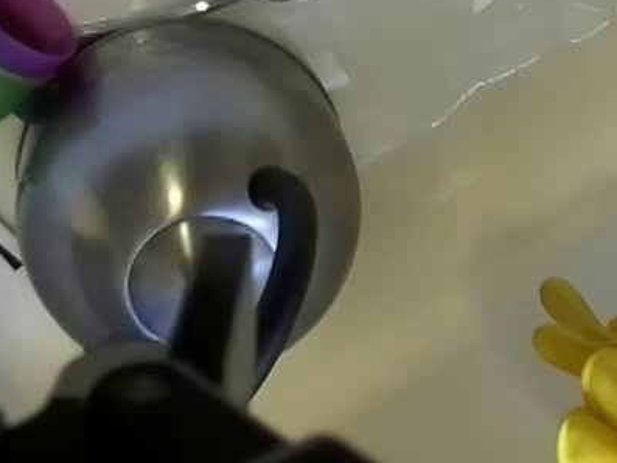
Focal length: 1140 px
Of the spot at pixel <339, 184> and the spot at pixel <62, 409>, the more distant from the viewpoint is the spot at pixel <339, 184>.
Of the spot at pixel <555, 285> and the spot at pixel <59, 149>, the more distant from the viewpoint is the spot at pixel <555, 285>.
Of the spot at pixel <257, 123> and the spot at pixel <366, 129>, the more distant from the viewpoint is the spot at pixel <366, 129>.
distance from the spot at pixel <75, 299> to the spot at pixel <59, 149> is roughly 7.7 cm
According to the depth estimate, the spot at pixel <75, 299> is 58.5 cm from the camera.
